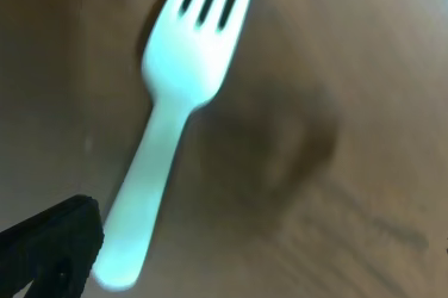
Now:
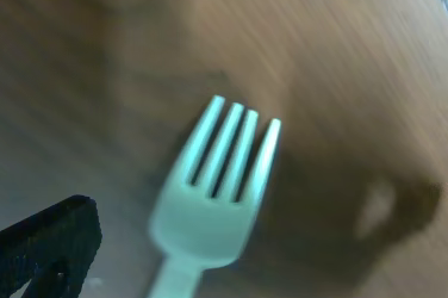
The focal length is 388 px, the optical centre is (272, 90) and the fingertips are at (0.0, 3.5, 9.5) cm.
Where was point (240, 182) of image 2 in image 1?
[224, 13]
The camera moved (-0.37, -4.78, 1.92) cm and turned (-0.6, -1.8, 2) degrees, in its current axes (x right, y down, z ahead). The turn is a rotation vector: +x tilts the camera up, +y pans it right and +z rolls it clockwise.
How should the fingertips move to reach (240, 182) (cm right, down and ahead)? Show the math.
Same point in image 1: (224, 13)
Lens distortion: small
With the camera's turn undone = (224, 13) rotated by (0.6, 1.8, -2) degrees = (234, 11)
Disparity in y = 11 - 182 = -171 px
Pixels from centre = 11 - 90 = -79 px
Depth = (focal length * move down - pixels from centre * move ahead) / disparity = (388 * (-4.78) - (-79) * 1.92) / (-171) = (-1854.64 - (-151.68)) / (-171) = -1702.96 / (-171) = 10.0 cm
Right of the camera = (x - centre x) * depth / focal length = (240 - 272) * 10.0 / 388 = -0.8 cm
Down from the camera = (y - centre y) * depth / focal length = (182 - 90) * 10.0 / 388 = 2.4 cm
From the fingertips = (right, down, depth) - fingertips = (-0.8, 2.4, 10.0) - (0.0, 3.5, 9.5) = (-0.8, -1.1, 0.5) cm
Between the fingers? maybe
